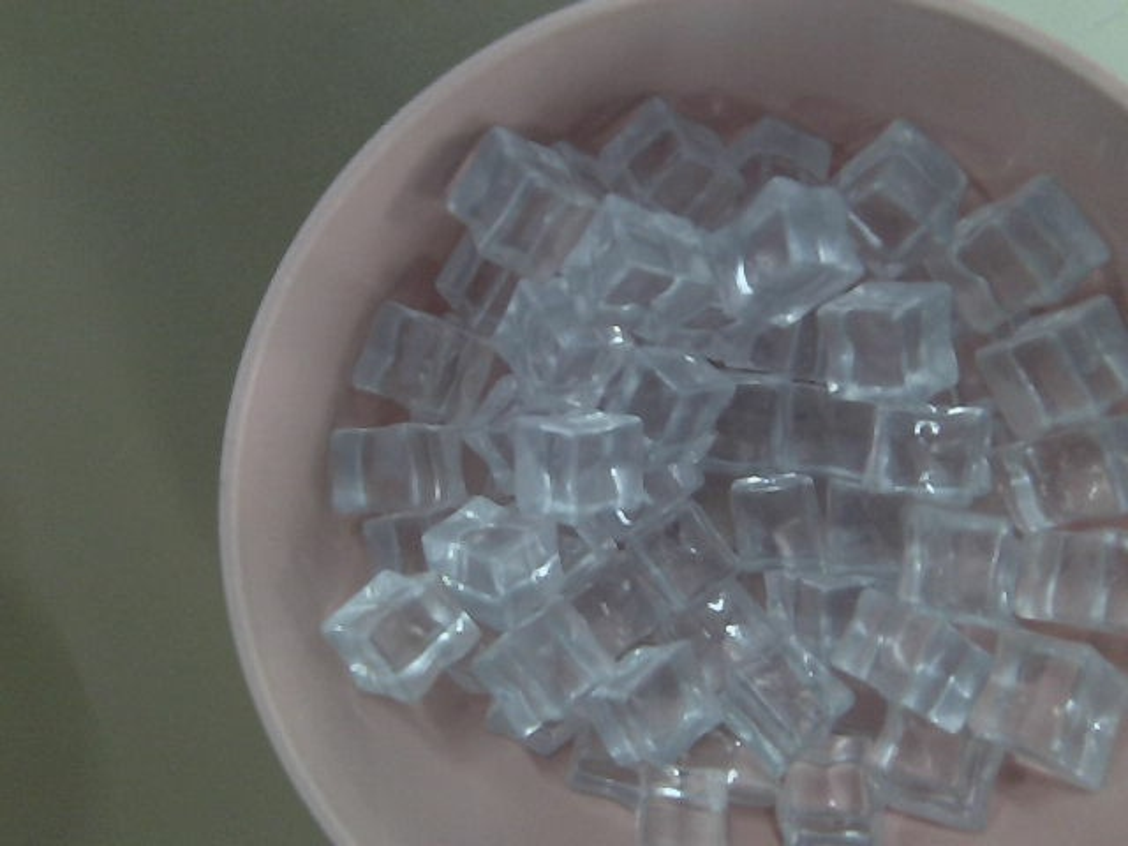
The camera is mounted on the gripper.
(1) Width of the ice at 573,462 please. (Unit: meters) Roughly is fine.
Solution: 0.03 m
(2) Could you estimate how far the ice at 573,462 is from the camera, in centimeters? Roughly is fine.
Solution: 17 cm
